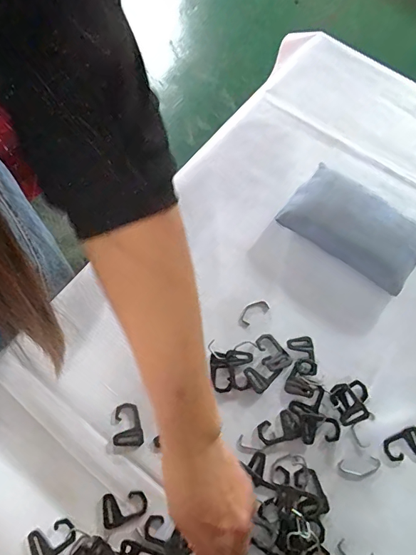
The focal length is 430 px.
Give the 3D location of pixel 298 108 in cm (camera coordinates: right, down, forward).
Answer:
(13.1, -24.3, 63.6)

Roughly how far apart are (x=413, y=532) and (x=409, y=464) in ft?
0.202

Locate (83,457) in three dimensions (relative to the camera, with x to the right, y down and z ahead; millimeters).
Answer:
(-124, 179, 411)

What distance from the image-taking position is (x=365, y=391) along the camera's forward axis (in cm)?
45.9

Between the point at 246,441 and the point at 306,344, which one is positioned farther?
the point at 306,344

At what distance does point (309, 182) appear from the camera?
1.762ft

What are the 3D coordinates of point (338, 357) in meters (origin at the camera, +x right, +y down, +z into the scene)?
(0.143, 0.089, 0.473)

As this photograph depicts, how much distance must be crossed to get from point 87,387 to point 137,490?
0.375 ft

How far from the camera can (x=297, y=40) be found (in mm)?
726

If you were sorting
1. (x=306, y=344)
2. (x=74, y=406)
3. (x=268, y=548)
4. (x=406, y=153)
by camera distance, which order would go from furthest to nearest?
(x=406, y=153), (x=306, y=344), (x=74, y=406), (x=268, y=548)

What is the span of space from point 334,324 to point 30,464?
35.7 cm

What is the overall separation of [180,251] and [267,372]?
22.9 cm

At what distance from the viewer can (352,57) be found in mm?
686

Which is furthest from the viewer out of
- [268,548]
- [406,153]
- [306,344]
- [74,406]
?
[406,153]

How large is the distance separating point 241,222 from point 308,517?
33.1 centimetres

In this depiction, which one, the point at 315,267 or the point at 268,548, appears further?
the point at 315,267

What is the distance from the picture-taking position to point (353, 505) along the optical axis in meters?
0.410

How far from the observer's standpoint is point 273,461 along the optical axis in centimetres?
42.3

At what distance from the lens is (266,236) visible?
52.5cm

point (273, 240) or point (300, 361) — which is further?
point (273, 240)

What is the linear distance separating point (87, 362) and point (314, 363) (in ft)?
0.809

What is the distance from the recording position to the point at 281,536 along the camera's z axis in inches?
15.41

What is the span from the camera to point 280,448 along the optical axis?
428 mm
